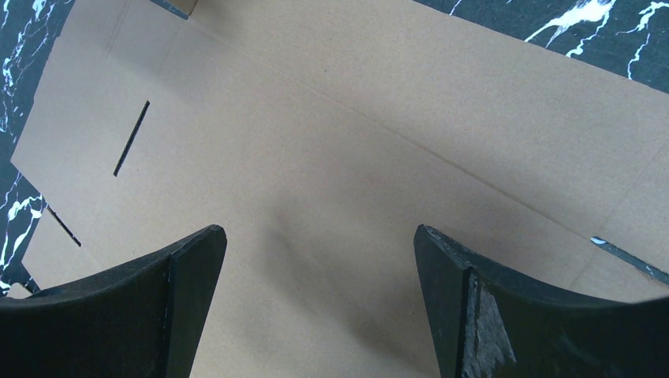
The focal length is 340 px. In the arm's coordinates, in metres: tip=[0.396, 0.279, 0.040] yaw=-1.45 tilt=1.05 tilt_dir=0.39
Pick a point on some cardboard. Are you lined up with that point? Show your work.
Cardboard: at (356, 120)
Going straight down, the gripper lands at: (339, 233)
Error right in the picture: about 0.011 m
Error up in the picture: about 0.056 m
Picture right, in the arm's axes = (cos(yaw), sin(yaw)) = (cos(-1.45), sin(-1.45)) = (0.121, -0.993)
Picture up, in the arm's axes = (-sin(yaw), cos(yaw)) = (0.993, 0.121)
Move = error right * picture right + error up * picture up = 0.011 * (0.121, -0.993) + 0.056 * (0.993, 0.121) = (0.057, -0.004) m
Goal = tip + move = (0.396, 0.279) + (0.057, -0.004) = (0.453, 0.275) m
Distance to move = sqrt(0.057^2 + (-0.004)^2) = 0.057 m
Lined up (within 0.02 m)? 0.057 >= 0.02, so no
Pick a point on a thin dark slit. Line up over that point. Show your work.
Thin dark slit: at (133, 134)
Going straight down, the gripper lands at: (339, 233)
Error right in the picture: about -0.154 m
Error up in the picture: about 0.070 m
Picture right, in the arm's axes = (cos(yaw), sin(yaw)) = (cos(-1.45), sin(-1.45)) = (0.121, -0.993)
Picture up, in the arm's axes = (-sin(yaw), cos(yaw)) = (0.993, 0.121)
Move = error right * picture right + error up * picture up = -0.154 * (0.121, -0.993) + 0.070 * (0.993, 0.121) = (0.051, 0.161) m
Goal = tip + move = (0.396, 0.279) + (0.051, 0.161) = (0.447, 0.440) m
Distance to move = sqrt(0.051^2 + 0.161^2) = 0.169 m
Lined up before the move (within 0.02 m)? 0.169 >= 0.02, so no
